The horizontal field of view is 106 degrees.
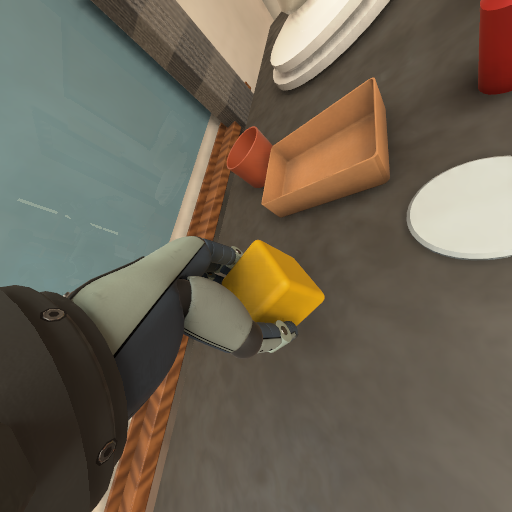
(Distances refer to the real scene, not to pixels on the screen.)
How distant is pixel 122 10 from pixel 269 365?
40.93 inches

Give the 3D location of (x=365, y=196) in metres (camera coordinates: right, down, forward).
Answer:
(0.164, -0.089, 0.288)

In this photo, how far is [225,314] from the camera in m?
0.080

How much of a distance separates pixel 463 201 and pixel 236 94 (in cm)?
96.4

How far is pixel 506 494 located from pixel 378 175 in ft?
0.998

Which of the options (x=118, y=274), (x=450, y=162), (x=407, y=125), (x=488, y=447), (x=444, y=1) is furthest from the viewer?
(x=444, y=1)

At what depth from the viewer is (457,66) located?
0.255 meters

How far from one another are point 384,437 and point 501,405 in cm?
9.9

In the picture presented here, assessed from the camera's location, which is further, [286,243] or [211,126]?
[211,126]

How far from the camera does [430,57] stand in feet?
0.940

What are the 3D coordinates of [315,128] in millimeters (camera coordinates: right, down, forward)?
(112, -240, 362)

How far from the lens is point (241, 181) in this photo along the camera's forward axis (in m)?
0.595

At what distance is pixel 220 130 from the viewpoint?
2.863 ft

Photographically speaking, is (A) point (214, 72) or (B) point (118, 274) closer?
(B) point (118, 274)

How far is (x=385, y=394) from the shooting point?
20.0 cm

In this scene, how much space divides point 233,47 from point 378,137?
129.6 centimetres

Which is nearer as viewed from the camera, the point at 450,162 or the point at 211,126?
the point at 450,162

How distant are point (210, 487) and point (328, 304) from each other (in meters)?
0.358

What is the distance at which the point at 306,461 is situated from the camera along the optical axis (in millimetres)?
230

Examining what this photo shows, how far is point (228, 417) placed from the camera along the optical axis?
33.4 centimetres

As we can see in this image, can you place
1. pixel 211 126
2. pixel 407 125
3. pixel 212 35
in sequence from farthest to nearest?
pixel 212 35, pixel 211 126, pixel 407 125

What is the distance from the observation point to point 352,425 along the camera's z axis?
21.1cm

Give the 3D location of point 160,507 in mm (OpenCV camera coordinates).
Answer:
(-189, 498, 380)
